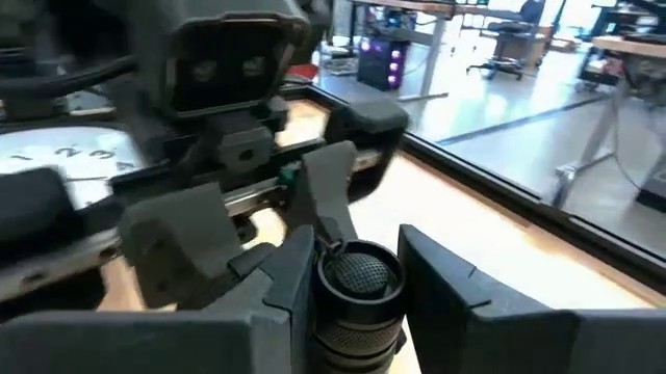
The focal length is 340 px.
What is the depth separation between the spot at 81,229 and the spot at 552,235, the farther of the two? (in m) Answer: Around 0.178m deeper.
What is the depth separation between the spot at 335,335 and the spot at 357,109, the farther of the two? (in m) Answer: Around 0.082m deeper.
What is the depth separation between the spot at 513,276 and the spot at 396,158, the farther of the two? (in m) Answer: Around 0.174m deeper.
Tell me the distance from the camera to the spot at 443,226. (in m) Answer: About 0.294m.
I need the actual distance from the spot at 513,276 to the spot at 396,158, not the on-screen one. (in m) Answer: They're about 0.208m apart.
